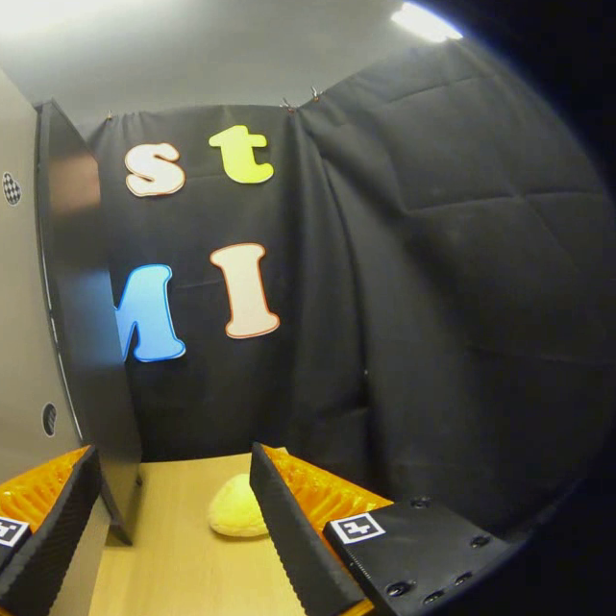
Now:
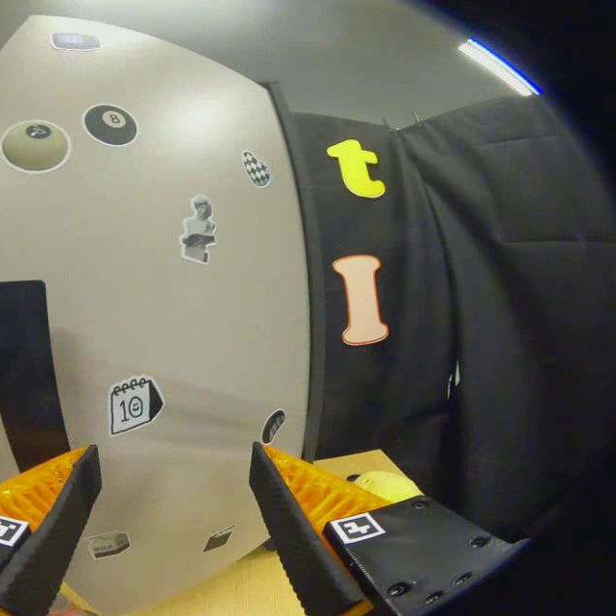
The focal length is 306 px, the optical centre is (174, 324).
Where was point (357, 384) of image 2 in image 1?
[251, 379]
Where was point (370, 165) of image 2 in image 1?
[258, 149]
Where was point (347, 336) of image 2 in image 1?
[230, 330]
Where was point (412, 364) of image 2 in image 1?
[318, 355]
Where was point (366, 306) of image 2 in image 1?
[250, 296]
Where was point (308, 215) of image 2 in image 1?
[39, 232]
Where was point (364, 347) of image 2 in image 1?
[253, 339]
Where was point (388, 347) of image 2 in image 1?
[287, 338]
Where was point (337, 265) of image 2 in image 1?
[215, 257]
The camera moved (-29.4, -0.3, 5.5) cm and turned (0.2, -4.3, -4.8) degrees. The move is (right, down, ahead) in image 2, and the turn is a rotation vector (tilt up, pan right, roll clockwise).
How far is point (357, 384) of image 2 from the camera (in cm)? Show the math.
Same point in image 1: (251, 379)
Lens distortion: too large to triangulate
Depth by eye ≈ 83.9 cm
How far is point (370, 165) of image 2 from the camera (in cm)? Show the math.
Same point in image 1: (258, 149)
Lens distortion: too large to triangulate
Depth by eye ≈ 80.8 cm
